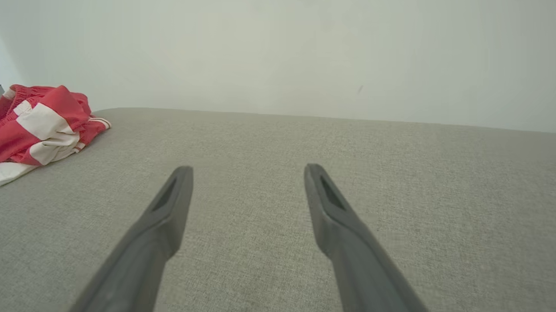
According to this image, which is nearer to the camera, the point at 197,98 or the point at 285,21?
the point at 285,21

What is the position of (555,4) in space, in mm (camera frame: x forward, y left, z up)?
(414, -405, 221)

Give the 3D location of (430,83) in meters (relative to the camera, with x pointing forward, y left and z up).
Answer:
(0.518, -0.272, 0.130)

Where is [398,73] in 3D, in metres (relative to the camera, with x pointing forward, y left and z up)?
(0.528, -0.221, 0.151)

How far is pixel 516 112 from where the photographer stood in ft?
1.61

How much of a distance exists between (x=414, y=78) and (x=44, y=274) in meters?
0.59

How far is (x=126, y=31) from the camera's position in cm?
68.8

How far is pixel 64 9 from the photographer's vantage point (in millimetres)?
724

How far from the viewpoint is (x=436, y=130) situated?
0.37 m

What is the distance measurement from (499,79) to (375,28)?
0.22 m

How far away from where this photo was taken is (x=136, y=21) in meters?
0.66

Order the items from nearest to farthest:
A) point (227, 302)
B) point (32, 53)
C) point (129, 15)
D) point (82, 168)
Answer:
1. point (227, 302)
2. point (82, 168)
3. point (129, 15)
4. point (32, 53)

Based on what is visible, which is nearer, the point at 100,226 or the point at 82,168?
the point at 100,226

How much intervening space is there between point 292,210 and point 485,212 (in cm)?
15.5

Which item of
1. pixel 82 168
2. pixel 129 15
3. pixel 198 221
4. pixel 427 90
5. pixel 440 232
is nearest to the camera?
pixel 440 232

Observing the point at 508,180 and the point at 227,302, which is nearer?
the point at 227,302

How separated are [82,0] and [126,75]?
20.9 cm

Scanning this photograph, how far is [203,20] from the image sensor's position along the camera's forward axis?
60.6cm

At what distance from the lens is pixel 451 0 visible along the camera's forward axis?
0.46 metres

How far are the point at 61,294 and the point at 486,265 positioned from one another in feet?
1.01

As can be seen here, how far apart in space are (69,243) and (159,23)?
1.881 ft

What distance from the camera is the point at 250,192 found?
0.27m

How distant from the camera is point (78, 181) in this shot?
31.9 centimetres
